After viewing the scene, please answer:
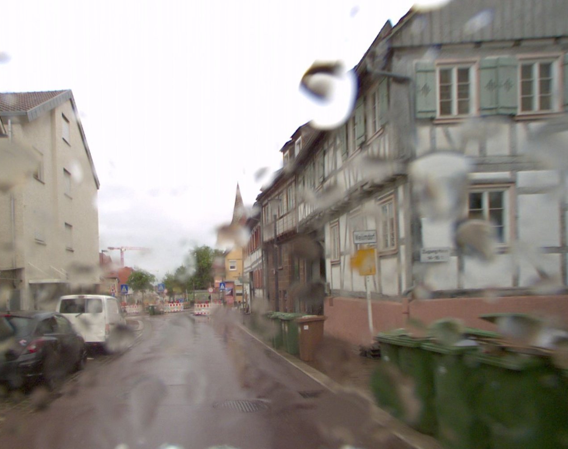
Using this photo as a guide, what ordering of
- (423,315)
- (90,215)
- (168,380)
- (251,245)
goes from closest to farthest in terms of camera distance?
(168,380)
(423,315)
(90,215)
(251,245)

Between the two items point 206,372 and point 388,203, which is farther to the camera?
point 388,203

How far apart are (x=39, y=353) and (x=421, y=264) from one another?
26.5 feet

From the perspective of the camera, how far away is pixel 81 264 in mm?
23104

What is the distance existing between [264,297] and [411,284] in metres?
17.6

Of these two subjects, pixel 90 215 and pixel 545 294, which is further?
pixel 90 215

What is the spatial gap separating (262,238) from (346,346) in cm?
1502

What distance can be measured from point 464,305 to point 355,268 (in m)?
3.94

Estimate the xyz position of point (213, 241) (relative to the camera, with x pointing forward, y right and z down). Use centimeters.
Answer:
(3881, -654, 150)

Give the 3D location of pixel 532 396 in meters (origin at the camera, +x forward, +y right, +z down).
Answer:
(3.38, 1.73, 1.24)

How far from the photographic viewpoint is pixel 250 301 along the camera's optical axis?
121ft

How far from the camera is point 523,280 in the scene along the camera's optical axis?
10.4 meters

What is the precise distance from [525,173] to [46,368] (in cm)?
1042

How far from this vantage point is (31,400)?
6109 millimetres

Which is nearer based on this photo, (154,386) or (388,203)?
(154,386)

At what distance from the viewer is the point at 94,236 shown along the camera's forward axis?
87.4 ft

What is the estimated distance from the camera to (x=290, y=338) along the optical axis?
38.2 ft

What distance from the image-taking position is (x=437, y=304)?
999 cm

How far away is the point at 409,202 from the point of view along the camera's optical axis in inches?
408

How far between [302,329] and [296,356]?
1307 mm

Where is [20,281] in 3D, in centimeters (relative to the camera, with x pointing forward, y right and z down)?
(1561, -1063, 215)

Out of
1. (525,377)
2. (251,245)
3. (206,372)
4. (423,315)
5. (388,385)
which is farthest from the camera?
(251,245)

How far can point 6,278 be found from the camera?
50.9ft
